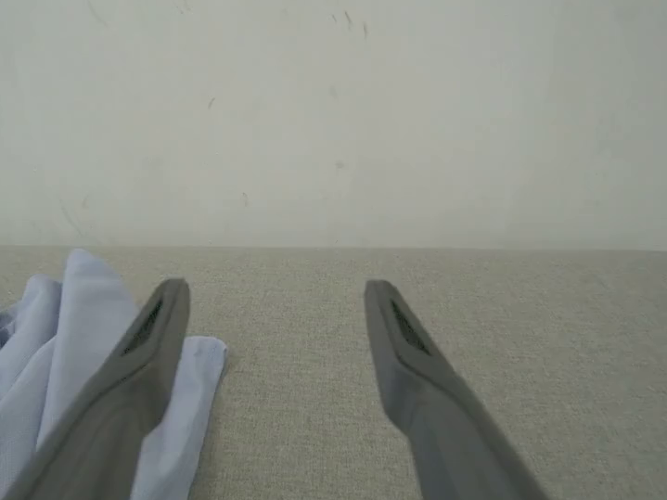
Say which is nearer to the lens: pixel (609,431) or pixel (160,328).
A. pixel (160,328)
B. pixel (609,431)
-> A. pixel (160,328)
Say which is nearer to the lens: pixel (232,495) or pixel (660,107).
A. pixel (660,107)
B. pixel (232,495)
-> B. pixel (232,495)
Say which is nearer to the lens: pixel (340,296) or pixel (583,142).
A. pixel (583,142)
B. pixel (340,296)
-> B. pixel (340,296)
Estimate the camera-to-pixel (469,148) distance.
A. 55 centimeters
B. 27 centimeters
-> A. 55 centimeters
